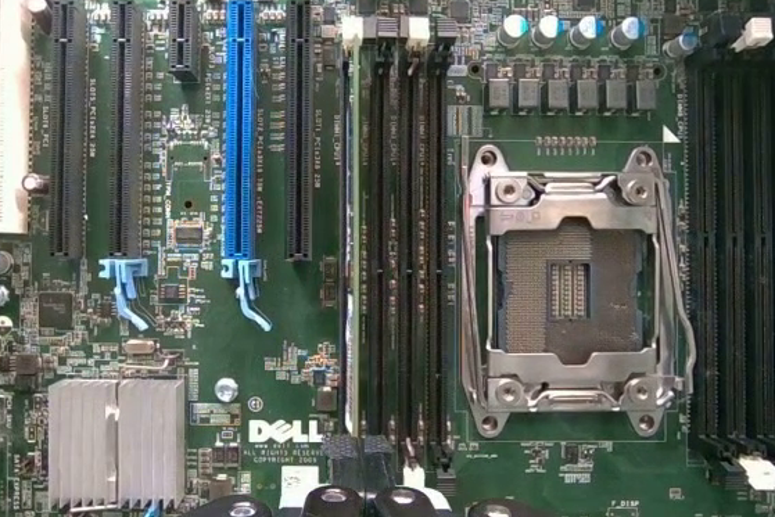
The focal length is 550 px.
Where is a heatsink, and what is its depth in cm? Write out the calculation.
Pixel: (117, 433)
Opposite edges: (49, 443), (185, 443)
Size in pixels = 185 - 49 = 136 px
Physical size: about 4.5 cm
Distance from the camera = focal length * physical size / size in pixels = 550 * 4.5 / 136 = 18.2 cm
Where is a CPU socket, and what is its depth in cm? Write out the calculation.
Pixel: (570, 283)
Opposite edges: (570, 174), (572, 411)
Size in pixels = sqrt((572 - 570)^2 + (411 - 174)^2) = 237 px
Physical size: about 8.4 cm
Distance from the camera = focal length * physical size / size in pixels = 550 * 8.4 / 237 = 19.5 cm
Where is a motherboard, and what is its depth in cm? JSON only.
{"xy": [293, 190], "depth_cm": 19.3}
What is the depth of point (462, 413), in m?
0.19
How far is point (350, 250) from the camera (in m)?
0.19
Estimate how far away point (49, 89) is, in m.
0.20
